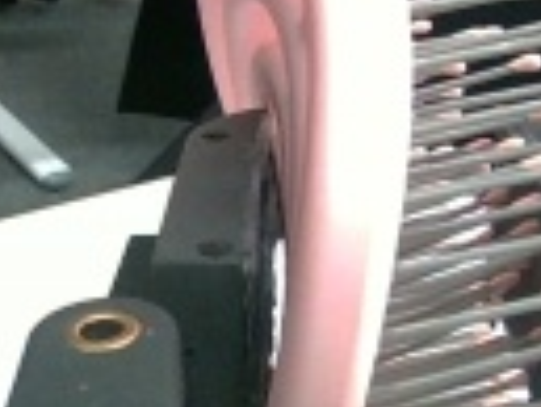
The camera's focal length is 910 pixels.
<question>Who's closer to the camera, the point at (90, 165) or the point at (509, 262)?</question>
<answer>the point at (509, 262)</answer>
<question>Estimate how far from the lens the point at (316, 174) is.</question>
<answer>approximately 0.071 metres</answer>
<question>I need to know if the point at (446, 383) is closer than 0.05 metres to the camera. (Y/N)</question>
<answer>N</answer>
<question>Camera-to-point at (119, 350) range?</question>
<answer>approximately 0.070 metres</answer>
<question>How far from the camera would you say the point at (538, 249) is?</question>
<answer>approximately 0.084 metres</answer>
